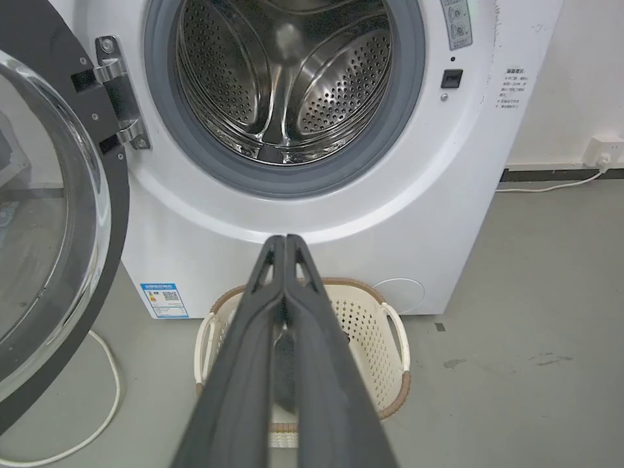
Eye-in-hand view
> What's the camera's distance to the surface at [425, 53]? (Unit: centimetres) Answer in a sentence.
The surface at [425, 53] is at a depth of 36.8 centimetres.
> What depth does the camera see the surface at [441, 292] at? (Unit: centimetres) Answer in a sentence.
The camera sees the surface at [441, 292] at a depth of 61.2 centimetres.
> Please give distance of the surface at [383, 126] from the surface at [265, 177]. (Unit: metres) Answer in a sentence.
The direct distance between the surface at [383, 126] and the surface at [265, 177] works out to 0.183 metres.
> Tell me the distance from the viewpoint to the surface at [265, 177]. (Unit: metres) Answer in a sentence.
The z-distance from the camera to the surface at [265, 177] is 0.476 metres.
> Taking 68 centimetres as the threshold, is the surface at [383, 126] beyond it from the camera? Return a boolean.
False
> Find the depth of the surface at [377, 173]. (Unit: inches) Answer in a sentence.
The depth of the surface at [377, 173] is 18.2 inches.
